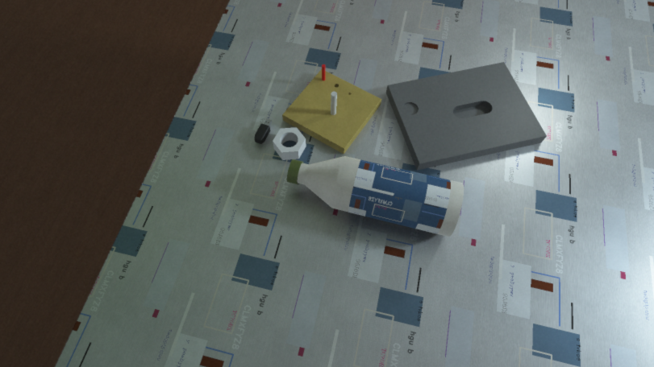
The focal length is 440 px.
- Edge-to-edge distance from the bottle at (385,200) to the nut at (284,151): 24 mm
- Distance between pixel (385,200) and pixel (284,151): 157 mm
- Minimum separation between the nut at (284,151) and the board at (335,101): 10 mm
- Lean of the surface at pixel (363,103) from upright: 90 degrees
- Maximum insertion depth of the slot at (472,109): 11 mm
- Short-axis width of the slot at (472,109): 22 mm
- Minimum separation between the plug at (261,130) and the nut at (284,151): 17 mm
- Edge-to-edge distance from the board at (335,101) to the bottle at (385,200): 32 mm
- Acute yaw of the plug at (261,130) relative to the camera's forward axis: 20 degrees
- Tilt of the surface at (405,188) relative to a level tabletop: 9 degrees
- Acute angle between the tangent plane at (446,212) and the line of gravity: 54 degrees
